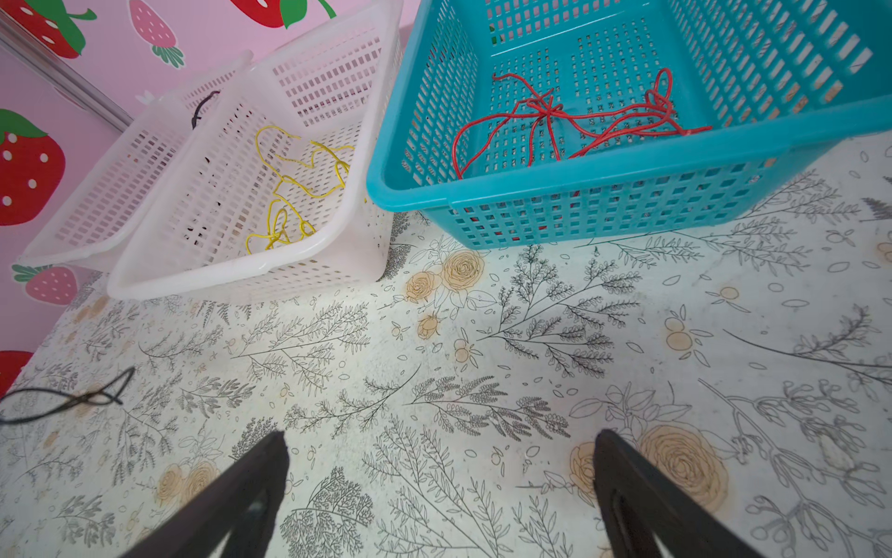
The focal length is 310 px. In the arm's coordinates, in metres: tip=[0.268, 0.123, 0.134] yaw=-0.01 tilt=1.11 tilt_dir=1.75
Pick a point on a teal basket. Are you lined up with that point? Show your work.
Teal basket: at (782, 68)
Going straight down, the gripper lands at: (510, 476)
Gap right in the image: about 0.194 m
Gap up in the image: about 0.178 m
Image right, in the arm's axes = (cos(yaw), sin(yaw)) = (cos(-0.01), sin(-0.01)) = (1.000, -0.010)
Image up, in the arm's axes = (-sin(yaw), cos(yaw)) = (0.010, 1.000)
Move = gap right * image right + gap up * image up = 0.194 * (1.000, -0.010) + 0.178 * (0.010, 1.000) = (0.196, 0.176) m
Goal = tip + move = (0.268, 0.123) + (0.196, 0.176) = (0.464, 0.299) m
Distance to move = sqrt(0.196^2 + 0.176^2) = 0.263 m
Lined up (within 0.02 m)? 0.263 >= 0.02, so no
